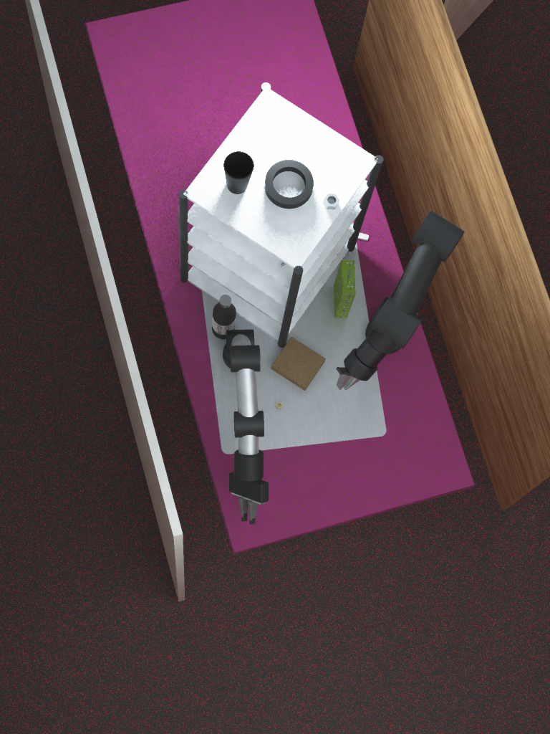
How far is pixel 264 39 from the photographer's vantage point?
3.756 meters

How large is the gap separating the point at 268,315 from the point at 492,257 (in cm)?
65.4

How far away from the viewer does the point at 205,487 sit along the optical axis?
13.316 feet

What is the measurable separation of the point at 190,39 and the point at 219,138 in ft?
1.051

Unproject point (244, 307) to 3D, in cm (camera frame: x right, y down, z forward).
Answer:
(-8.1, -15.8, 351.4)

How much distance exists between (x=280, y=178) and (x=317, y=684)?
64.78 inches

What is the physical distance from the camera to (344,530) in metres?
4.049

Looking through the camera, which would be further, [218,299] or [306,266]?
[218,299]

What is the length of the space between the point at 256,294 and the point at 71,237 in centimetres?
109.7

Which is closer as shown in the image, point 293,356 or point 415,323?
point 415,323

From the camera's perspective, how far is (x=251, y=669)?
391.4 centimetres

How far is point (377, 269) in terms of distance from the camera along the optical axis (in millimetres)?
3581

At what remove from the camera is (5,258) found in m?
4.227

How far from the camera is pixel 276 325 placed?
11.504 ft

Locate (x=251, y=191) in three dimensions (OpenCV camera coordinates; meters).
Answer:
(-0.053, -0.403, 3.012)

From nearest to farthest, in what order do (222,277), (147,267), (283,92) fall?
(222,277), (283,92), (147,267)

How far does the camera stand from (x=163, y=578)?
3973 mm
